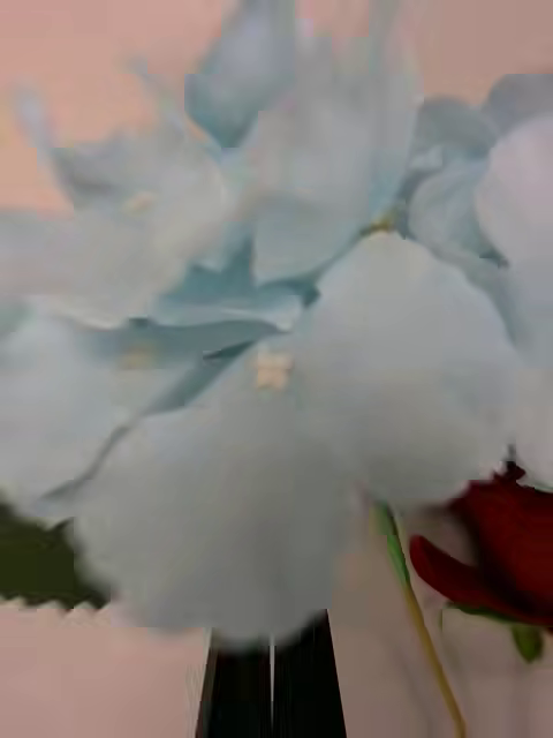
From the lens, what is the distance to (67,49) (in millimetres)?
148

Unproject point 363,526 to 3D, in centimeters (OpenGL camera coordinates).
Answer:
(3.2, -5.5, -15.9)

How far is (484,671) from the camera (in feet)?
0.535

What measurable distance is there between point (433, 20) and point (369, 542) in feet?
0.598

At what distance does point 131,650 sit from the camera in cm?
15.7

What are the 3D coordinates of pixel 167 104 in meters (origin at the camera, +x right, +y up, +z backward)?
(-0.036, 0.089, -0.150)

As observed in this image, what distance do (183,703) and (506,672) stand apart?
117 mm

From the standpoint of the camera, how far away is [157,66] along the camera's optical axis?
0.491 feet

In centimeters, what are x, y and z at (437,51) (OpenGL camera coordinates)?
(5.6, 10.9, -15.3)

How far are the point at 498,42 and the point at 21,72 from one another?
0.162 meters

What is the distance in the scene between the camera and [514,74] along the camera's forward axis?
6.08 inches

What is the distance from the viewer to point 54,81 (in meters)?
0.148

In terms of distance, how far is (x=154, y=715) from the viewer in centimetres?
15.8

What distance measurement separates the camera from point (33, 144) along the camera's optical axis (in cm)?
14.9

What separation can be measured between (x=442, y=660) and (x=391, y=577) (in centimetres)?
3.7

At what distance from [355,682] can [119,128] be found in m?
0.210

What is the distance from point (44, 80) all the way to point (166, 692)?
214 mm

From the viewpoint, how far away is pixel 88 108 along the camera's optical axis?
0.149 metres
